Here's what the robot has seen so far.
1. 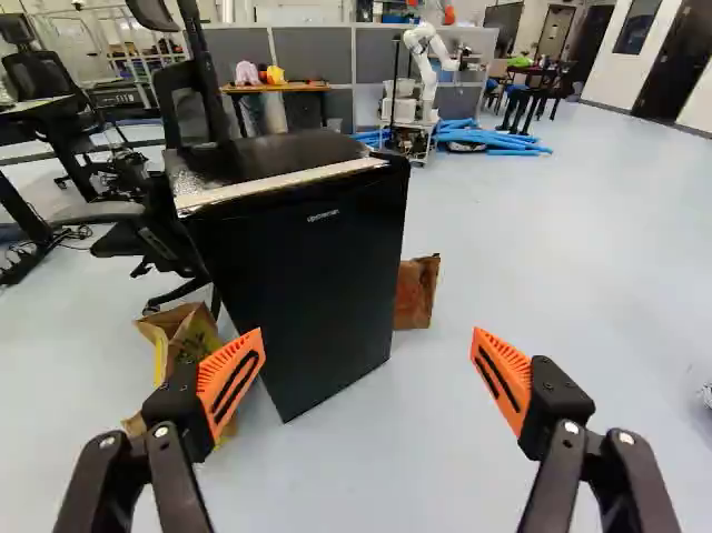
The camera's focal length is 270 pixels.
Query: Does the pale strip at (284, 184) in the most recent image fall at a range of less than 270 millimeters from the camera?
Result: no
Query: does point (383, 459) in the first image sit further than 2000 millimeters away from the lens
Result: no
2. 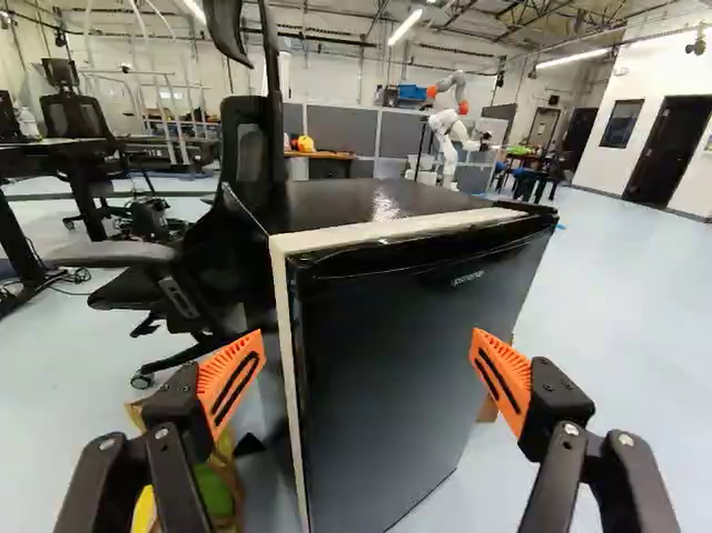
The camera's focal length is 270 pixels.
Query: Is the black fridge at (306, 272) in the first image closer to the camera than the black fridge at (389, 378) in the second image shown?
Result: no
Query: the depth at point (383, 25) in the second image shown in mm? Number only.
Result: 5629
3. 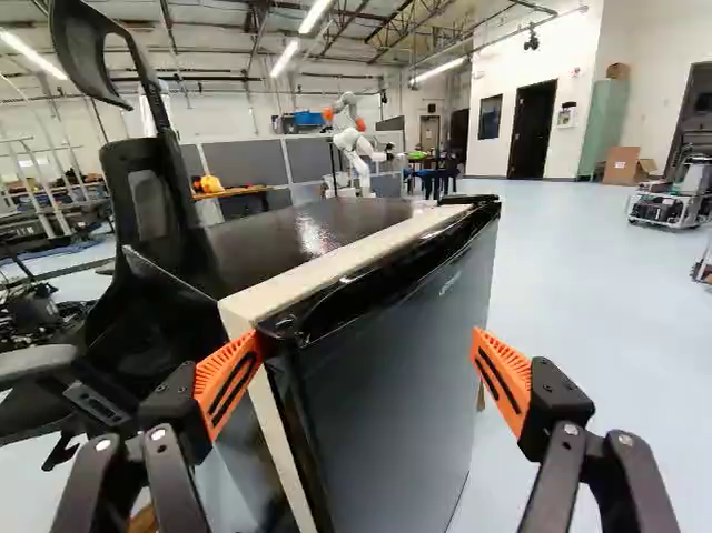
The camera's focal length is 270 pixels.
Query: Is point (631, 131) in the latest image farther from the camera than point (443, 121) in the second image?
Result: yes
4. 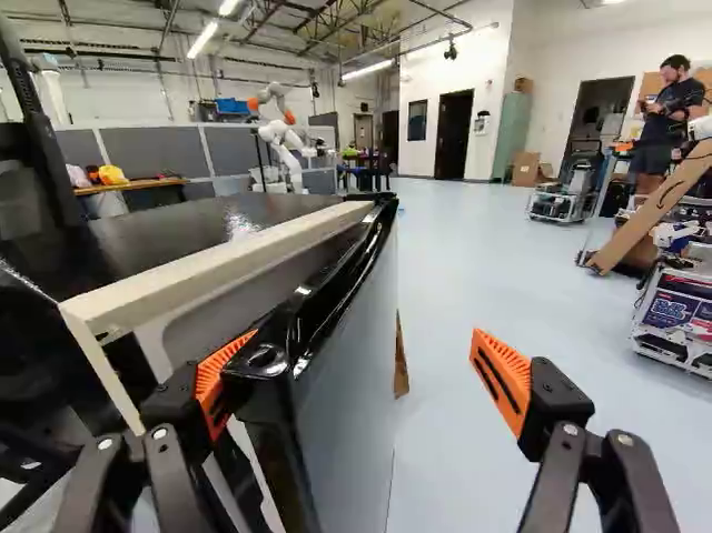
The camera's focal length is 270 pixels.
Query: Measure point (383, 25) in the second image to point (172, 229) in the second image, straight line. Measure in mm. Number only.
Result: 6454
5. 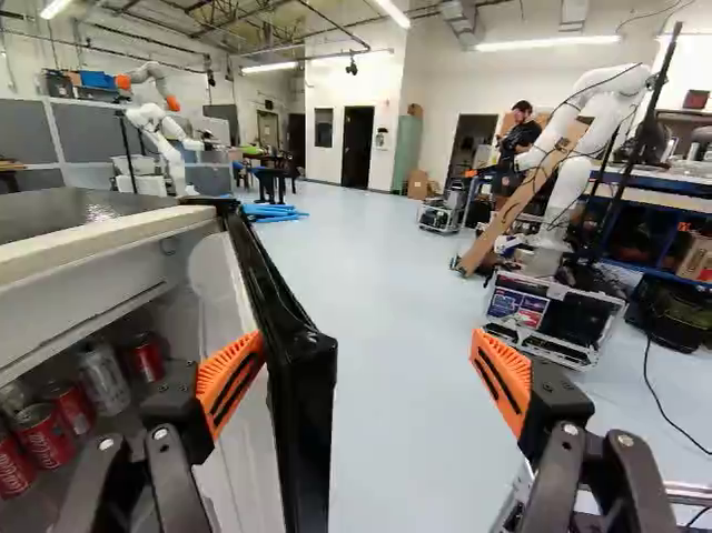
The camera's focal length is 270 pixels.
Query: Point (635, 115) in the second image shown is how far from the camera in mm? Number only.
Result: 5386
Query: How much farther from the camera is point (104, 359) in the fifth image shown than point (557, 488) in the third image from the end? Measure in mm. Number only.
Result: 389
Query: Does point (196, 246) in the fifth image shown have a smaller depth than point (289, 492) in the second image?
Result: yes
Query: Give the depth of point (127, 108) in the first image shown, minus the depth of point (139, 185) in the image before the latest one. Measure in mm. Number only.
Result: 2457
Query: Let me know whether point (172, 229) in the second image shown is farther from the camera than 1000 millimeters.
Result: yes
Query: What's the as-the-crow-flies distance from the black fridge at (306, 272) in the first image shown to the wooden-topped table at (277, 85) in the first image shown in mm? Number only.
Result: 2679
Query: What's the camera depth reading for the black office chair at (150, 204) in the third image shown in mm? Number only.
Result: 546
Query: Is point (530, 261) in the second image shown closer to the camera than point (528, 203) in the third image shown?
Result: yes
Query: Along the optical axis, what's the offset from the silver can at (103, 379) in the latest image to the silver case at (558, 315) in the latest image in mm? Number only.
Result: 834
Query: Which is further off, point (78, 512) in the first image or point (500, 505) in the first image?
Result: point (500, 505) in the first image
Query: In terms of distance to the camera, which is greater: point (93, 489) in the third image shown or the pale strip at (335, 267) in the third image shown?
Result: pale strip at (335, 267) in the third image shown
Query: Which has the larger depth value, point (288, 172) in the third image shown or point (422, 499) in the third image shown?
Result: point (288, 172) in the third image shown
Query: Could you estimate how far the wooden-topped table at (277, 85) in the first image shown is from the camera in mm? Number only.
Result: 2449
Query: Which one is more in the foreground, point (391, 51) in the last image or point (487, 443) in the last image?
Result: point (487, 443) in the last image
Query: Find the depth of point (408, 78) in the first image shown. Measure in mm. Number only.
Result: 2772
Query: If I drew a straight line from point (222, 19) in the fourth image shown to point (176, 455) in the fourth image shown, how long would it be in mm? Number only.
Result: 6901
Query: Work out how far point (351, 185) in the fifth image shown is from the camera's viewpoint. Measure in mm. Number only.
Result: 7692
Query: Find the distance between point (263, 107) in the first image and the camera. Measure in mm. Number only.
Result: 3034
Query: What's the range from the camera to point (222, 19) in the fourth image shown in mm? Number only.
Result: 4539
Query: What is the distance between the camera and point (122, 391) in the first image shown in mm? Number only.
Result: 1002
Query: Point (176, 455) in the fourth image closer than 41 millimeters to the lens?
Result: no
